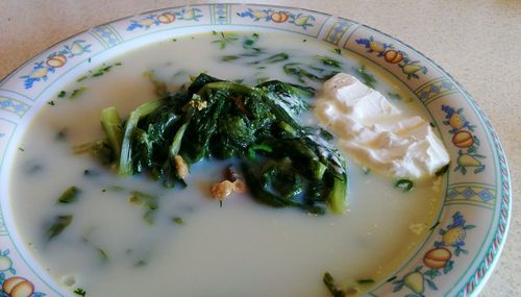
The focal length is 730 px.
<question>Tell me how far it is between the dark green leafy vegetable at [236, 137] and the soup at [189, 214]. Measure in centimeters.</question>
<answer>Looks like 4 centimeters.</answer>
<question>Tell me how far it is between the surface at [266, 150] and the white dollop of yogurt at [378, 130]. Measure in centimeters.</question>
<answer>Looks like 5 centimeters.</answer>
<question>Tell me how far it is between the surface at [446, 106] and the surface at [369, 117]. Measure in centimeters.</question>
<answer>Looks like 3 centimeters.</answer>
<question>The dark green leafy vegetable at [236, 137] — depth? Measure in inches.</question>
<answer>I'd say 12 inches.</answer>
